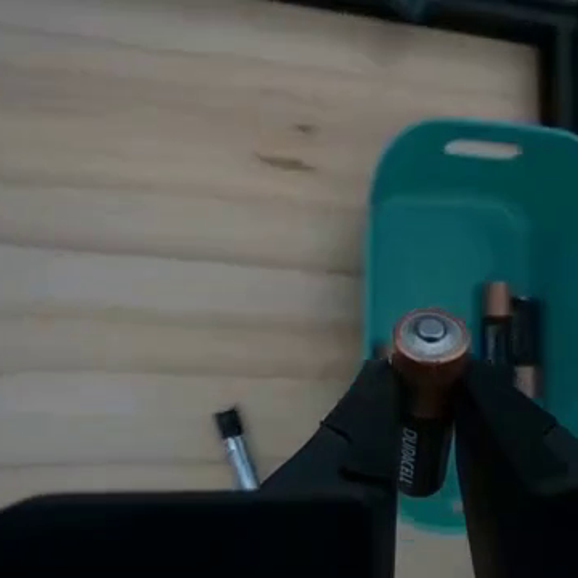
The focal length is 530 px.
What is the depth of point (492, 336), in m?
0.247
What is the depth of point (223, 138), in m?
0.246
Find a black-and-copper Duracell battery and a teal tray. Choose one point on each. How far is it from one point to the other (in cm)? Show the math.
Black-and-copper Duracell battery: at (432, 337), depth ≈ 9.6 cm
Teal tray: at (503, 209), depth ≈ 26.4 cm
Gap in the image plane ≈ 7.6 cm
Depth gap = 26.4 - 9.6 = 16.8 cm
Straight-line distance = √(gap in the image plane² + depth gap²) = √(7.6² + 16.8²) = 18.4 cm
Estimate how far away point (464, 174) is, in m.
0.246
